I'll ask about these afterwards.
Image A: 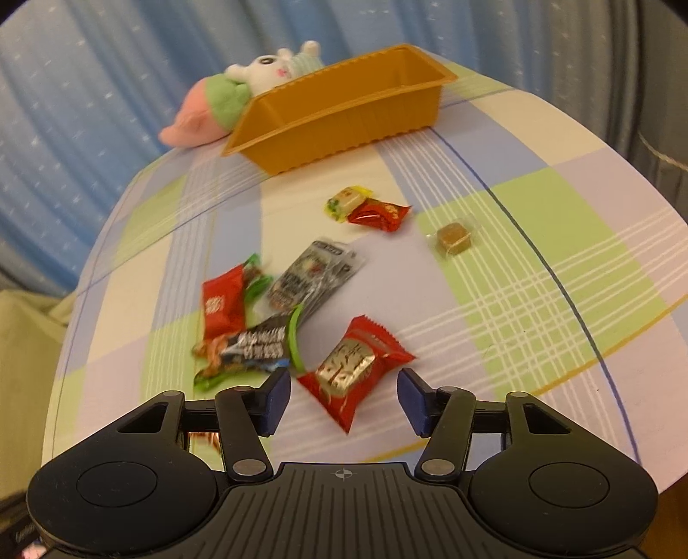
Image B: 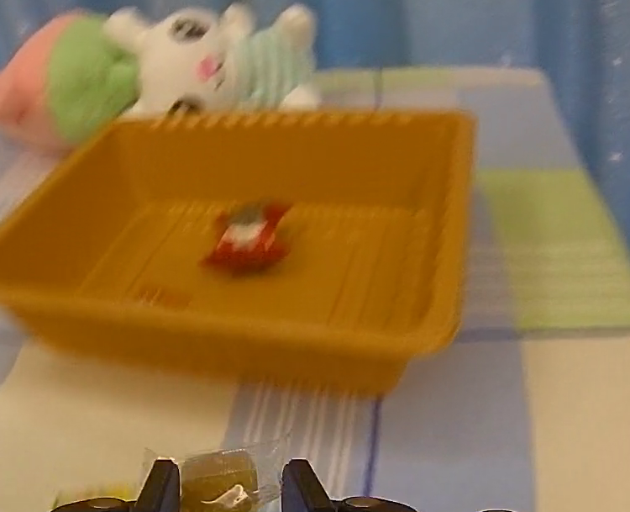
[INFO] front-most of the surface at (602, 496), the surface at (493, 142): the surface at (602, 496)
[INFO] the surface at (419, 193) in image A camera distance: 28.2 cm
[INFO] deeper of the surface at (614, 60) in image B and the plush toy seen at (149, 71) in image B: the surface at (614, 60) in image B
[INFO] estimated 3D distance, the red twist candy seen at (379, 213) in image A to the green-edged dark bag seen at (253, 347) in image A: 14.5 cm
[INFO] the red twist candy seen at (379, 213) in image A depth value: 25.9 cm
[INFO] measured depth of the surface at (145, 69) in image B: 52.3 cm
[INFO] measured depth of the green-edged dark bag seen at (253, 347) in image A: 21.4 cm
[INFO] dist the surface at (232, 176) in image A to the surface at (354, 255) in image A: 28.4 cm
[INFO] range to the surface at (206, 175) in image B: 45.7 cm
